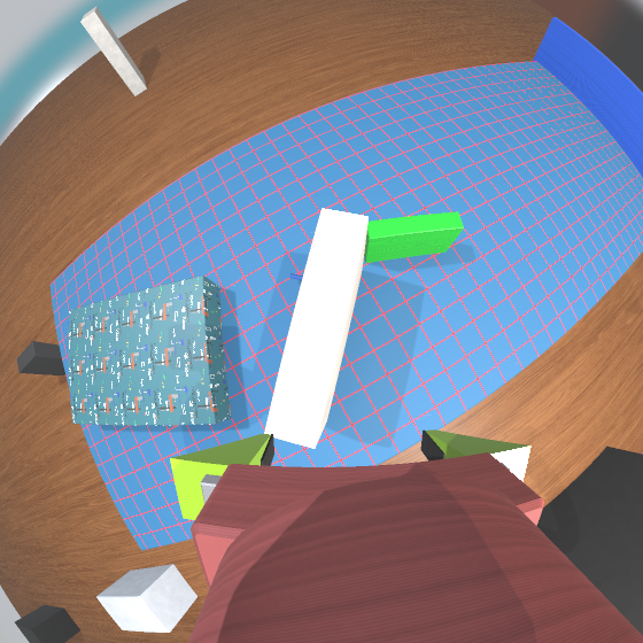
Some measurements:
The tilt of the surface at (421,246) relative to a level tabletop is 90 degrees.
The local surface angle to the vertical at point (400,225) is 90 degrees.
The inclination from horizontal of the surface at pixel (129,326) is 0 degrees.
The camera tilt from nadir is 11 degrees.
